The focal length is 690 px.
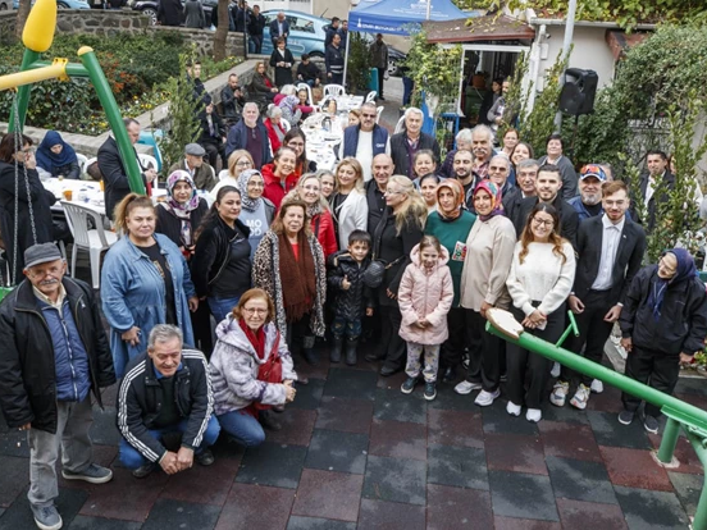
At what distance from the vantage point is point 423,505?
4.27m

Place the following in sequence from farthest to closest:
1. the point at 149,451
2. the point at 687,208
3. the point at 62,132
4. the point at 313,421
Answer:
the point at 62,132
the point at 687,208
the point at 313,421
the point at 149,451

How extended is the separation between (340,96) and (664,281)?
9498mm

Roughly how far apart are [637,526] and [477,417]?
1.38 metres

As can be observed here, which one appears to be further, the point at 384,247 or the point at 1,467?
the point at 384,247

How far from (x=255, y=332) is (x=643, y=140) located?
22.3 feet

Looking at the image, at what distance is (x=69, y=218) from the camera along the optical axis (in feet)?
22.3

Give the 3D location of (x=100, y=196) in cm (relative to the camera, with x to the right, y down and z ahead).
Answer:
(-257, -70, 705)

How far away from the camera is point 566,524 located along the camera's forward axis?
414 centimetres

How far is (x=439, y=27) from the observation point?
13373mm

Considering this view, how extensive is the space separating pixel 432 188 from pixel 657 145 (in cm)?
463

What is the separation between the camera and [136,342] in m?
4.52

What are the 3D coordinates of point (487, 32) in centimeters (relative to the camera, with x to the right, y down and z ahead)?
(238, -414, 1228)

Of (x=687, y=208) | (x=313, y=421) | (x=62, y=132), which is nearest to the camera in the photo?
(x=313, y=421)

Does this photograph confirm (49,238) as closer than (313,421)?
No

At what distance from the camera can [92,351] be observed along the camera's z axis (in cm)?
406

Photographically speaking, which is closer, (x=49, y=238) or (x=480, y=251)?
(x=480, y=251)

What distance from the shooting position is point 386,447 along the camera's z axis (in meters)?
4.81

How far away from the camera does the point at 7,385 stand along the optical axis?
368 centimetres

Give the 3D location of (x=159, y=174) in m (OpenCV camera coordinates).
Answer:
(-2.31, -1.07, 8.25)

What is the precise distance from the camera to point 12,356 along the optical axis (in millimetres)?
3677

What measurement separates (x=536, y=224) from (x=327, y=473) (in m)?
2.23

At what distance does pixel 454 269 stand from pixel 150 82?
977 centimetres
